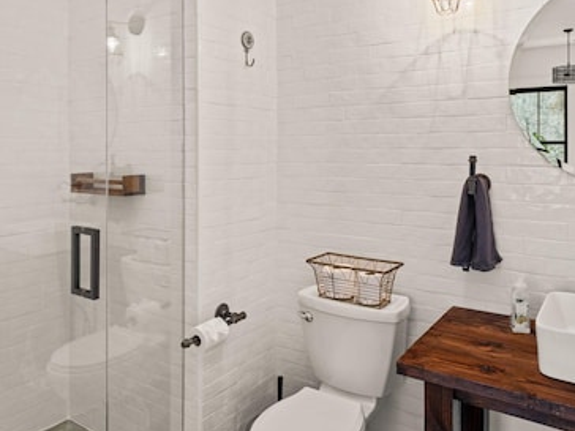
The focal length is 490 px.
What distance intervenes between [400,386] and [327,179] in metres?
0.94

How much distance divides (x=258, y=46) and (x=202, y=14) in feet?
1.19

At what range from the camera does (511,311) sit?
1741 millimetres

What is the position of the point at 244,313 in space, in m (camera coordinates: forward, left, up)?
(2.04, 0.17, -0.39)

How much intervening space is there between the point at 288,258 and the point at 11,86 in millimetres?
1351

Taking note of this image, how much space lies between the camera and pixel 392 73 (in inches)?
77.9

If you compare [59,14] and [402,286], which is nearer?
[59,14]

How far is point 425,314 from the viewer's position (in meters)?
2.01

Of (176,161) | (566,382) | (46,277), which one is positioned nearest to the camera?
(566,382)

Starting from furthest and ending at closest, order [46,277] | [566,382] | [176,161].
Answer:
[176,161] → [46,277] → [566,382]

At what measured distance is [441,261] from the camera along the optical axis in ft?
6.41

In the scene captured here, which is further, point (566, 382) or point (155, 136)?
point (155, 136)

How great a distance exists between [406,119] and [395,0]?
1.65 ft

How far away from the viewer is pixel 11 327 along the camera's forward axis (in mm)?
1586

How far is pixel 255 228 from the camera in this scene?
225 centimetres

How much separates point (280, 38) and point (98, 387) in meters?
1.63

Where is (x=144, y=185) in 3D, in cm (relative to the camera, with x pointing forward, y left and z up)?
(185, 52, 12)

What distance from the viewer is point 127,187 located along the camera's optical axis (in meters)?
1.80

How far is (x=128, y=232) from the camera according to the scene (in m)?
1.81

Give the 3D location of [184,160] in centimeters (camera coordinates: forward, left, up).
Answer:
(195, 40, 22)

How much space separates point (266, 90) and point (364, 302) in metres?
1.06

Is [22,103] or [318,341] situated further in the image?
[318,341]

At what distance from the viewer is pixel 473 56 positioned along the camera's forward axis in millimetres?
1785
